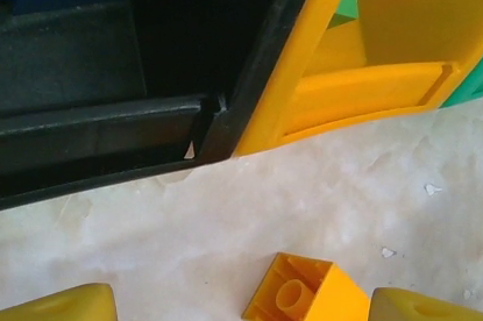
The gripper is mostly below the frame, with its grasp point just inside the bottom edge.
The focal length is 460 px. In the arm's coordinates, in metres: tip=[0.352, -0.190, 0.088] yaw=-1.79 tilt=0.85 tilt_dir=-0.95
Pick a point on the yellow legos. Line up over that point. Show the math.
Yellow legos: at (314, 315)
Going straight down, the gripper lands at: (109, 268)
Offset right in the image ≈ 0.063 m
Offset up in the image ≈ -0.018 m
Image right, in the arm's axes = (cos(yaw), sin(yaw)) = (cos(-1.79), sin(-1.79)) = (-0.217, -0.976)
Image up, in the arm's axes = (-sin(yaw), cos(yaw)) = (0.976, -0.217)
Move = offset right * image right + offset up * image up = 0.063 * (-0.217, -0.976) + (-0.018) * (0.976, -0.217) = (-0.031, -0.058) m
Goal = tip + move = (0.352, -0.190) + (-0.031, -0.058) = (0.321, -0.248) m
Distance to move = sqrt((-0.031)^2 + (-0.058)^2) = 0.066 m
Lined up already (within 0.02 m)? 0.066 >= 0.02, so no
